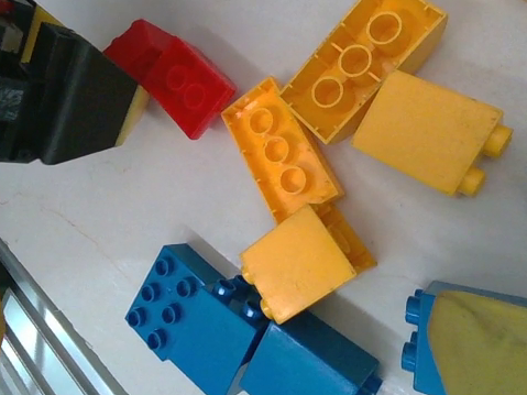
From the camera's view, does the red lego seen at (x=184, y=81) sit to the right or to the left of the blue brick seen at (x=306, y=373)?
left
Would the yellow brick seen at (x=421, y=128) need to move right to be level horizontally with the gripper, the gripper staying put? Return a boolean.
False
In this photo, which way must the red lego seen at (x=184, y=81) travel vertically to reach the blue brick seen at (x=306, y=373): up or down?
down
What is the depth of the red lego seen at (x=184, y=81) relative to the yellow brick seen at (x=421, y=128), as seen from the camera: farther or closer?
farther
